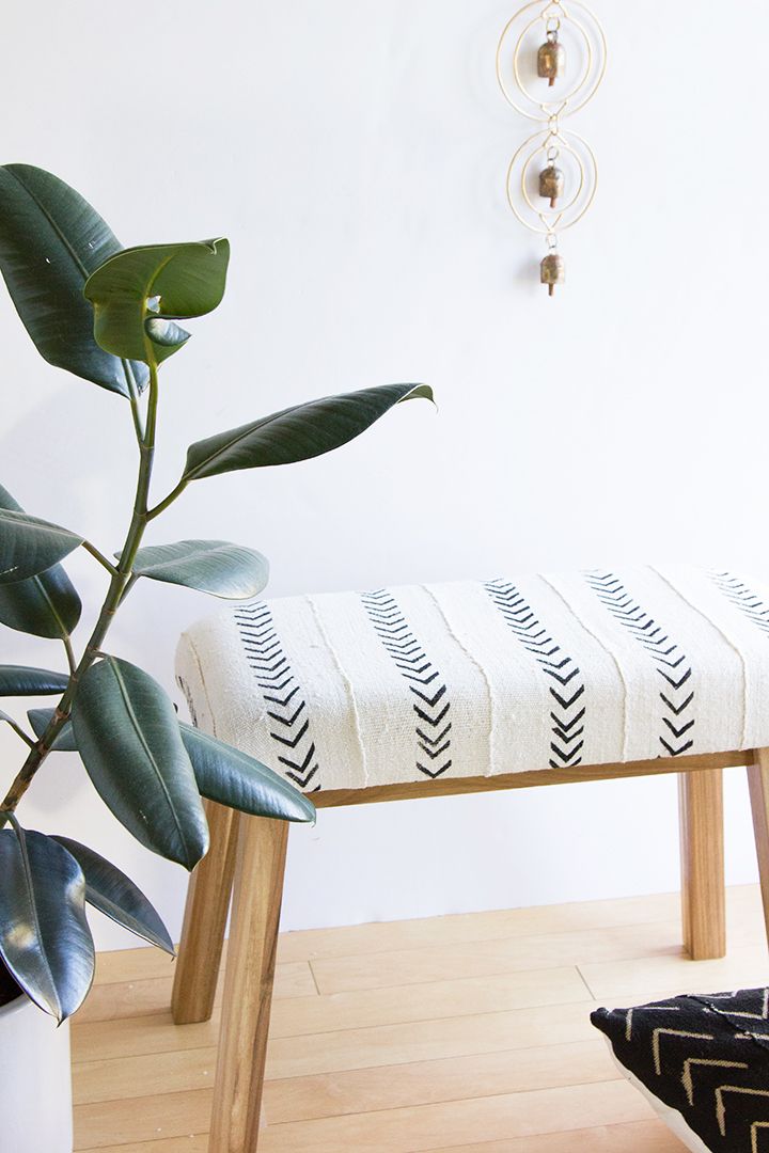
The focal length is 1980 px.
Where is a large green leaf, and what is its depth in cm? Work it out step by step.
Location: (296, 430)
Endpoints: (186, 467), (430, 389)
Size in the image = sqrt((430 - 186)**2 + (467 - 389)**2) = 256 px
Actual size ~ 20.8 cm
Depth = focal length * actual size / size in the image = 1980 * 20.8 / 256 = 160.9 cm
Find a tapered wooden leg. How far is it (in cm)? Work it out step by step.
Location: (205, 920)
Endpoints: (187, 1024), (223, 807)
Size in the image = sqrt((223 - 187)**2 + (1024 - 807)**2) = 220 px
Actual size ~ 24.0 cm
Depth = focal length * actual size / size in the image = 1980 * 24.0 / 220 = 216.0 cm
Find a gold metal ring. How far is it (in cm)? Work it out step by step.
Location: (560, 216)
Endpoints: (531, 231), (579, 136)
Size in the image = sqrt((579 - 531)**2 + (231 - 136)**2) = 106 px
Actual size ~ 12.1 cm
Depth = focal length * actual size / size in the image = 1980 * 12.1 / 106 = 226.0 cm
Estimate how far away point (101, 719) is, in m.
1.594
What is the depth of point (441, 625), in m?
2.000
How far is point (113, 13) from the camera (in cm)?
210.5
